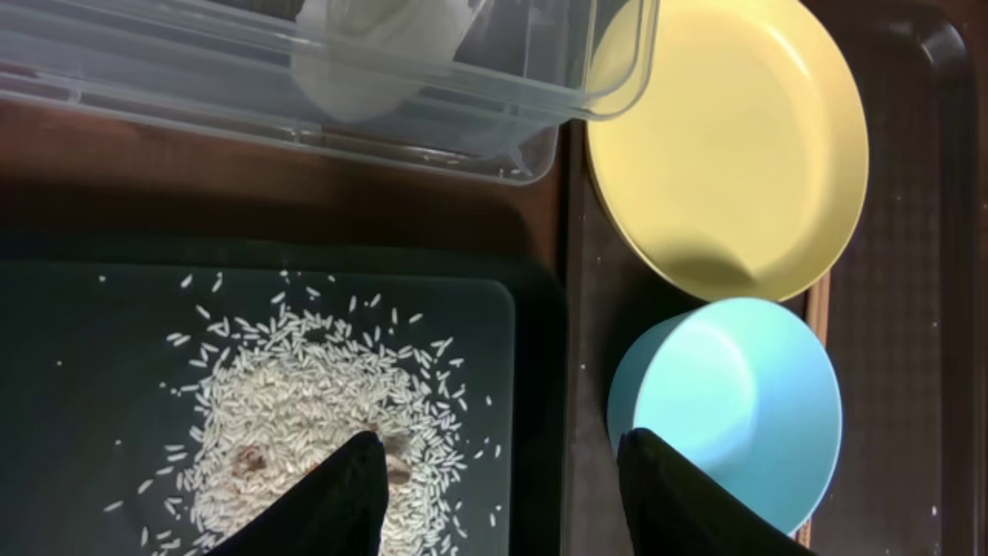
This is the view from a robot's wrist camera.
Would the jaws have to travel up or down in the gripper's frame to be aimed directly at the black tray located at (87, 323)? down
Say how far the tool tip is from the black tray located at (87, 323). 191 mm
